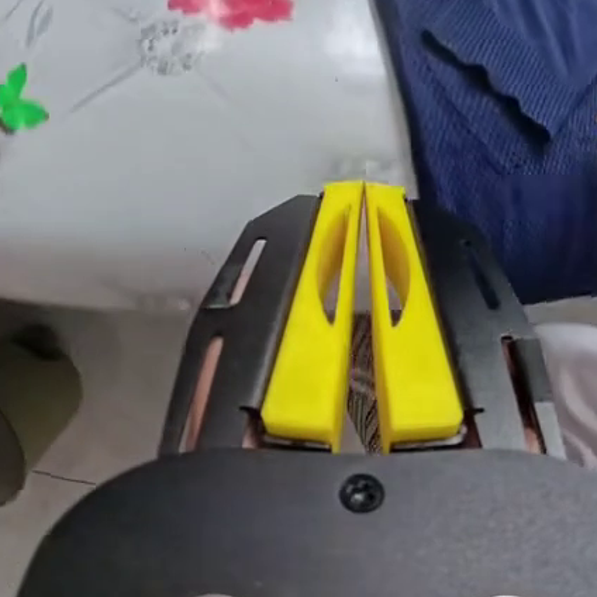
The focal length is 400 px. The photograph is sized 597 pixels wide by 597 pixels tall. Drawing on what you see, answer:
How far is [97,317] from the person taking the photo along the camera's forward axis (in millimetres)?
880

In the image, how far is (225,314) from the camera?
0.280 ft

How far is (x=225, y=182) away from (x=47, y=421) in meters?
0.802

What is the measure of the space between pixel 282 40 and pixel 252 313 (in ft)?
0.451

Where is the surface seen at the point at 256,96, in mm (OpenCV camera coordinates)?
(-20, -84, 154)

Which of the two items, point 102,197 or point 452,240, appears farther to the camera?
point 102,197

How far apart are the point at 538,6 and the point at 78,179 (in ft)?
0.923

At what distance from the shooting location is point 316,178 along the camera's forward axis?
161mm

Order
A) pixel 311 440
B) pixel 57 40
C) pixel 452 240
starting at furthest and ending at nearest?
pixel 57 40
pixel 452 240
pixel 311 440

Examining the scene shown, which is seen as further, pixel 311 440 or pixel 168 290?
pixel 168 290

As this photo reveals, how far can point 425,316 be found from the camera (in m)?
0.080

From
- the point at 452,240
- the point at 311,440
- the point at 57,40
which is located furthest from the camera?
the point at 57,40

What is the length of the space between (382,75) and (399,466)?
0.553 feet

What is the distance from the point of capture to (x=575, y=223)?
0.610 ft

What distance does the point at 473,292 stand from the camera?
3.20 inches

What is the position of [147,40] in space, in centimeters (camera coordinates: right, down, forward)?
(-7.3, -10.7, 14.5)

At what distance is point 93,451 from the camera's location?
0.899 m

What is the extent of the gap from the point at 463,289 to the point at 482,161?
12.0cm

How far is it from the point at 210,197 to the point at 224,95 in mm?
45

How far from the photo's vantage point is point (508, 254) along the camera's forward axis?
18.5cm

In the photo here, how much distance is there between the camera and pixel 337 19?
0.158 m

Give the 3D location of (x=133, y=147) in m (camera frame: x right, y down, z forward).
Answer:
(-0.070, -0.057, 0.148)
